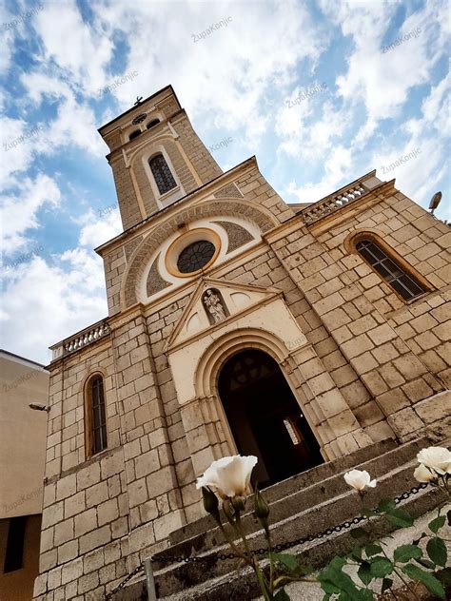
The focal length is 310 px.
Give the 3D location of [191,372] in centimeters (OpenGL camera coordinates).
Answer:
(-73, -156, -673)

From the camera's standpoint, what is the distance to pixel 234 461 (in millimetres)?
1350

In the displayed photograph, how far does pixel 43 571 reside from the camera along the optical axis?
5906 millimetres

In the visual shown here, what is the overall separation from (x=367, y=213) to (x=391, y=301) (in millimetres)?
2596

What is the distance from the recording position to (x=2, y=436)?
34.1 feet

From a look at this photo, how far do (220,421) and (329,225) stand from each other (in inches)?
208

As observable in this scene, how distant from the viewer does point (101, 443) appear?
7.30 meters

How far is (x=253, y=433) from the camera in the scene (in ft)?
30.2

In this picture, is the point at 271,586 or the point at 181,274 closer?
the point at 271,586

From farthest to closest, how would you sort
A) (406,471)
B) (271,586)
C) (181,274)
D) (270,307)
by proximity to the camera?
(181,274)
(270,307)
(406,471)
(271,586)

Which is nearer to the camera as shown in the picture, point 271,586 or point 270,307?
point 271,586

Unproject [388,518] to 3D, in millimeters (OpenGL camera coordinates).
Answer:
(899, -1204, -1710)

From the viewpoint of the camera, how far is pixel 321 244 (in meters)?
7.30

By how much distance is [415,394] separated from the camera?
16.3ft

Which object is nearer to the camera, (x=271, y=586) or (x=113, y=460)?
(x=271, y=586)

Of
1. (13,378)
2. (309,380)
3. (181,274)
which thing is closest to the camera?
(309,380)

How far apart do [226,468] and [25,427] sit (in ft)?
42.9

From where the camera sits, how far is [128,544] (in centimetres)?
544

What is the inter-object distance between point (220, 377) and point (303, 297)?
2.87 meters

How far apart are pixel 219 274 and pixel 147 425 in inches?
155

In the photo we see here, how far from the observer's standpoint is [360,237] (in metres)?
7.39

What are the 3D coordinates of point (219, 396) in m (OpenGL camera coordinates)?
(-0.13, -2.07, -6.71)

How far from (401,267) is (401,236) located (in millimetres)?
780
